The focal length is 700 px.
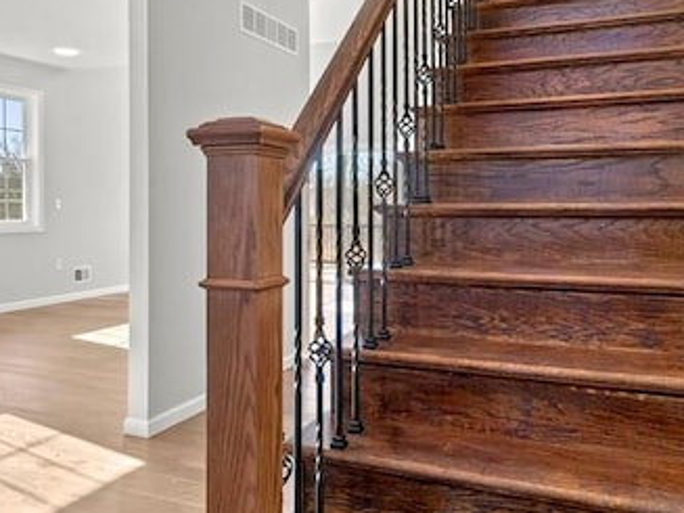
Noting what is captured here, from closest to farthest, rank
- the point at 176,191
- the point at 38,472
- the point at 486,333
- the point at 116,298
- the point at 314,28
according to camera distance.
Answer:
1. the point at 486,333
2. the point at 38,472
3. the point at 176,191
4. the point at 314,28
5. the point at 116,298

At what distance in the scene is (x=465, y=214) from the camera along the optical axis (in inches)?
79.9

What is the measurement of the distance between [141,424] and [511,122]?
2037 mm

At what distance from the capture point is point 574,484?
53.8 inches

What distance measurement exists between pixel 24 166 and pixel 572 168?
6.32 metres

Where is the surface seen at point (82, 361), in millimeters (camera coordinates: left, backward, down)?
(1705, -4588, 680)

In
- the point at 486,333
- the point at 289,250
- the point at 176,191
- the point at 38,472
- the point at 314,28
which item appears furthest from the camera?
the point at 314,28

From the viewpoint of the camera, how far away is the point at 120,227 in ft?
26.7

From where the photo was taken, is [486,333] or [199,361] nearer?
[486,333]

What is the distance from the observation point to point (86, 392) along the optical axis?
3.83 m

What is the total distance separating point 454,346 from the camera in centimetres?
174

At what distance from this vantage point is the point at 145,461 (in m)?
2.84

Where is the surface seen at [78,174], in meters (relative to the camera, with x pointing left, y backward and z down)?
(2.90, -7.56, -0.90)

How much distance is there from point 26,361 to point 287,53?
261 cm

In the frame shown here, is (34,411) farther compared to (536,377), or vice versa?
(34,411)

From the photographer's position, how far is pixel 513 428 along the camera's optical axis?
5.27ft

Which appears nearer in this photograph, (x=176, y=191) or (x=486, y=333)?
(x=486, y=333)

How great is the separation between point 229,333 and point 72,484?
171cm

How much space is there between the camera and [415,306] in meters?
1.92

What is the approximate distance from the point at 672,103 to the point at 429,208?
0.84m

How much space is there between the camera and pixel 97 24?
18.3 ft

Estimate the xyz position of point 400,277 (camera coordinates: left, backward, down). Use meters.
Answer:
(-0.15, -1.90, 0.05)

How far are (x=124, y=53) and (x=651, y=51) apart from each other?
5521 mm
